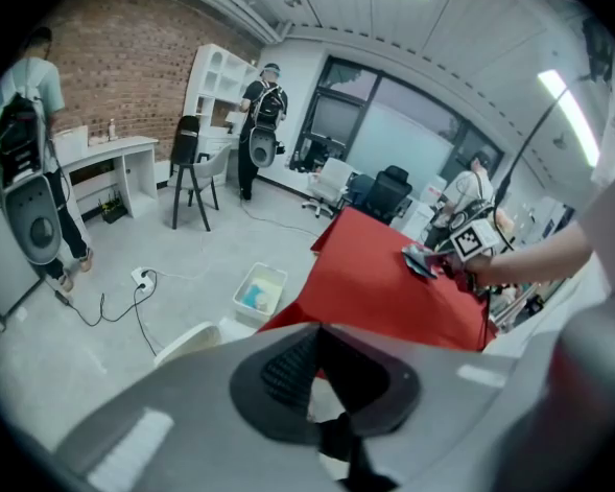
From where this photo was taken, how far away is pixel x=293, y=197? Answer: 9.0 ft
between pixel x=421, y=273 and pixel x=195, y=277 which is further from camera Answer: pixel x=195, y=277
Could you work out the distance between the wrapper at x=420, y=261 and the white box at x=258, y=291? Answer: 3.2 ft
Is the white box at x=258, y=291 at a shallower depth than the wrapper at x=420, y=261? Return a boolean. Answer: false
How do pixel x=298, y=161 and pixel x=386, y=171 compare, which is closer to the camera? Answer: pixel x=386, y=171
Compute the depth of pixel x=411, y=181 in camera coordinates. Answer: 7.9 ft
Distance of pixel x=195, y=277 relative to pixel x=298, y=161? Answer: 8.5 ft
